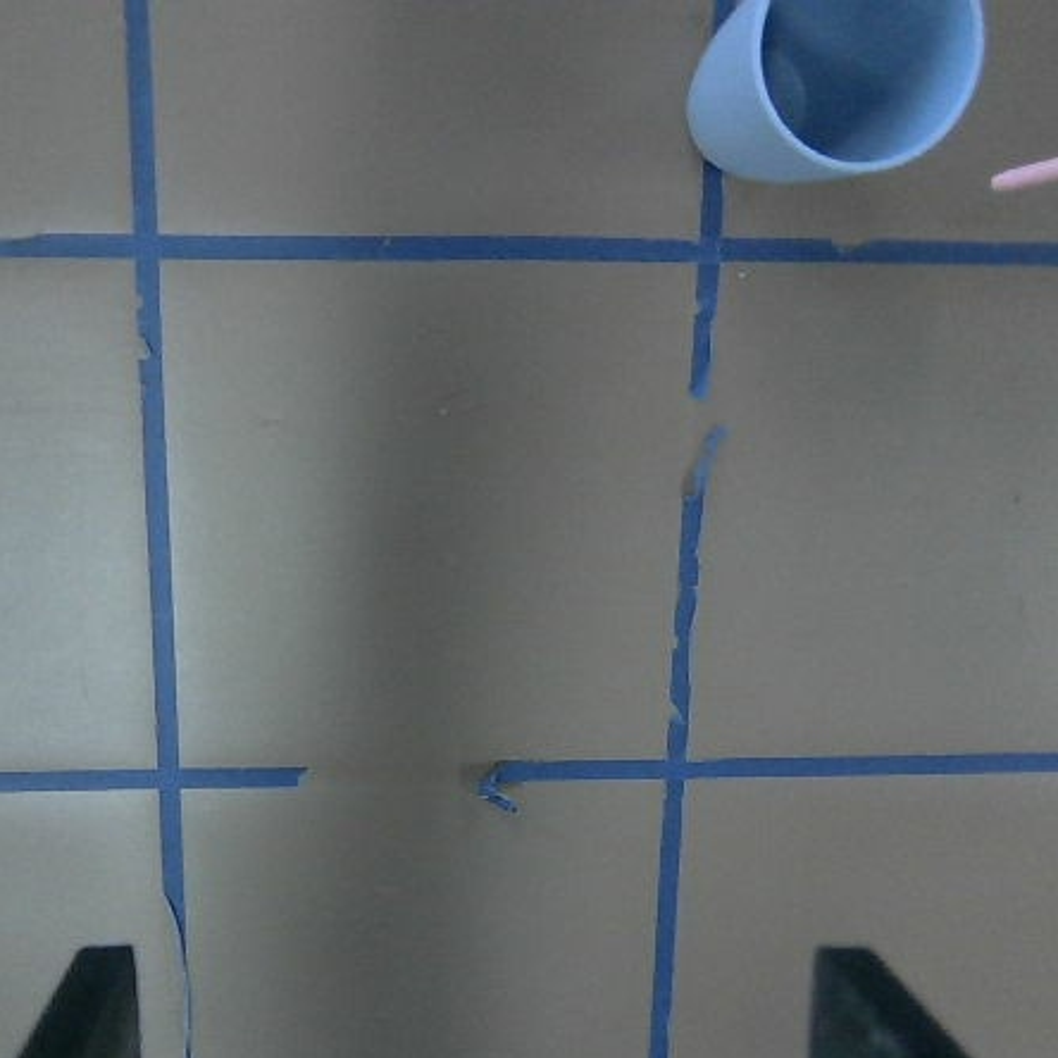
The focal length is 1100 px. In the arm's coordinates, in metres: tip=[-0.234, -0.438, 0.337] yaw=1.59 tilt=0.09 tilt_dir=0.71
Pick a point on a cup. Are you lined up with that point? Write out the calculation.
Cup: pixel (811, 89)
Spot straight below the gripper: (369, 566)
Gap right in the picture ≈ 0.191 m
Gap up in the picture ≈ 0.198 m
Picture right, in the arm's axes = (cos(yaw), sin(yaw)) = (cos(1.59), sin(1.59)) = (-0.019, 1.000)
Picture up, in the arm's axes = (-sin(yaw), cos(yaw)) = (-1.000, -0.019)
Move = gap right × picture right + gap up × picture up = 0.191 × (-0.019, 1.000) + 0.198 × (-1.000, -0.019) = (-0.202, 0.187) m
Goal = tip + move = (-0.234, -0.438) + (-0.202, 0.187) = (-0.436, -0.251) m
Distance to move = √((-0.202)² + 0.187²) = 0.275 m
Lined up (within 0.02 m)? 0.275 ≥ 0.02, so no
